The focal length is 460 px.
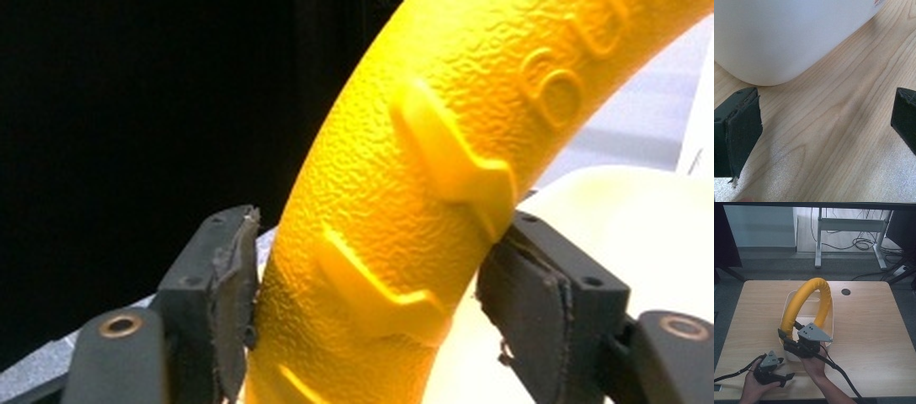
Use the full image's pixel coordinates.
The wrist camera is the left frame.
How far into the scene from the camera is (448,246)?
0.08m

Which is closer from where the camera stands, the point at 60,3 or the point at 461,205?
the point at 461,205

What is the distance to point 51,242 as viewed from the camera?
978 mm

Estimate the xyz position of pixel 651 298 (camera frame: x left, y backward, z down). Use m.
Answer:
(-0.180, -0.289, 0.060)

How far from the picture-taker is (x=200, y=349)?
7.5 centimetres

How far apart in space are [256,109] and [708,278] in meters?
1.17

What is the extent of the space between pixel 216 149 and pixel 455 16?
4.003 feet

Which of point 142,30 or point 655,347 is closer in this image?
point 655,347

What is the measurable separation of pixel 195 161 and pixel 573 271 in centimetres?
120.5

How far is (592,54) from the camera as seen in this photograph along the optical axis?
7.3cm

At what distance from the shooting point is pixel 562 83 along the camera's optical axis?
74 millimetres

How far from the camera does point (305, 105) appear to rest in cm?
141.9

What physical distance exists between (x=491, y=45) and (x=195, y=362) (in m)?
0.07

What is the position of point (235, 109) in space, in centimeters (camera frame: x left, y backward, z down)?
(33.2, -123.6, -25.2)

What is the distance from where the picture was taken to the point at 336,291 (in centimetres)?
8.1

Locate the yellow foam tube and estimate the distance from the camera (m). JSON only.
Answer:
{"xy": [429, 203], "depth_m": 0.078}

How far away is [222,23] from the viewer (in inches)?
44.88

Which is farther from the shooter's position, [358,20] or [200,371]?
[358,20]
